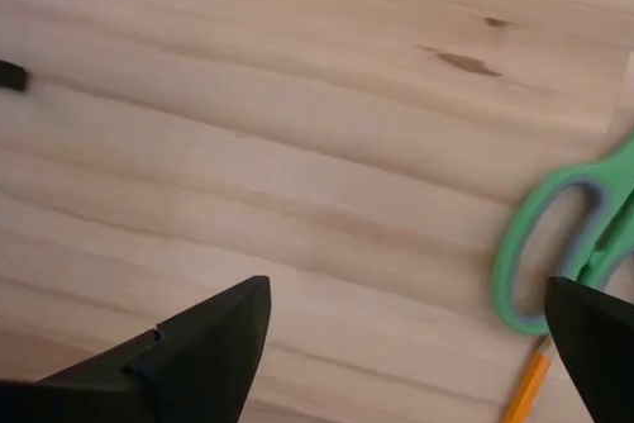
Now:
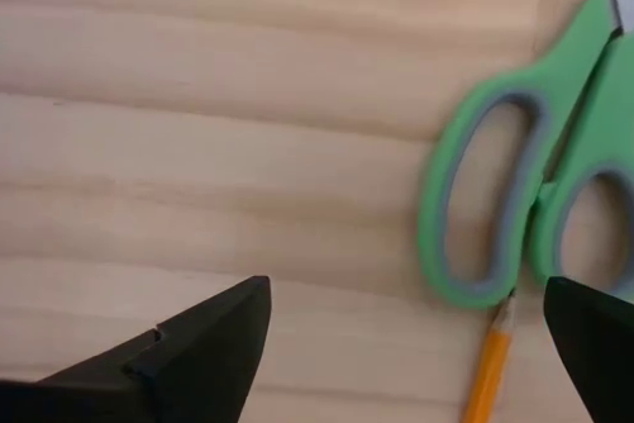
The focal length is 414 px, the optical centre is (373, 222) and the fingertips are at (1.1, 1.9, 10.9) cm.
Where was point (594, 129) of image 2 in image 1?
out of view
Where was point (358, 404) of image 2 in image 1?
[422, 392]
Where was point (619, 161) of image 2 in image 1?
out of view
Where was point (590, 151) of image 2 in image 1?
out of view
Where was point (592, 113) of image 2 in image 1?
out of view
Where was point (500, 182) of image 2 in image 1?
[561, 244]
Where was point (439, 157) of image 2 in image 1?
[519, 221]
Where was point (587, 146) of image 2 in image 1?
[633, 228]
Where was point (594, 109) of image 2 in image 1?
out of view
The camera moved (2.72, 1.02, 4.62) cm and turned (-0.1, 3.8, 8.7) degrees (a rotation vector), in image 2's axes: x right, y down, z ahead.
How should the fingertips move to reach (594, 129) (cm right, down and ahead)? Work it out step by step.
In image 1: out of view, so can't triangulate
Depth by eye ≈ 12.3 cm
Right of the camera = (x − centre x) × depth ÷ focal length = (594 − 373) × 12.3 ÷ 414 = 6.6 cm
Down from the camera = (y − centre y) × depth ÷ focal length = (129 − 222) × 12.3 ÷ 414 = -2.8 cm
From the fingertips = (right, down, depth) − fingertips = (6.6, -2.8, 12.3) − (1.1, 1.9, 10.9) = (5.5, -4.7, 1.4) cm
Would the fingertips close on that exact spot? no
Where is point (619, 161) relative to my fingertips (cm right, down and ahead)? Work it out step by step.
In image 1: out of view, so can't triangulate
Depth by eye ≈ 12.3 cm
Right of the camera = (x − centre x) × depth ÷ focal length = (619 − 373) × 12.3 ÷ 414 = 7.3 cm
Down from the camera = (y − centre y) × depth ÷ focal length = (161 − 222) × 12.3 ÷ 414 = -1.8 cm
From the fingertips = (right, down, depth) − fingertips = (7.3, -1.8, 12.3) − (1.1, 1.9, 10.9) = (6.2, -3.7, 1.4) cm
Would the fingertips close on that exact spot? no
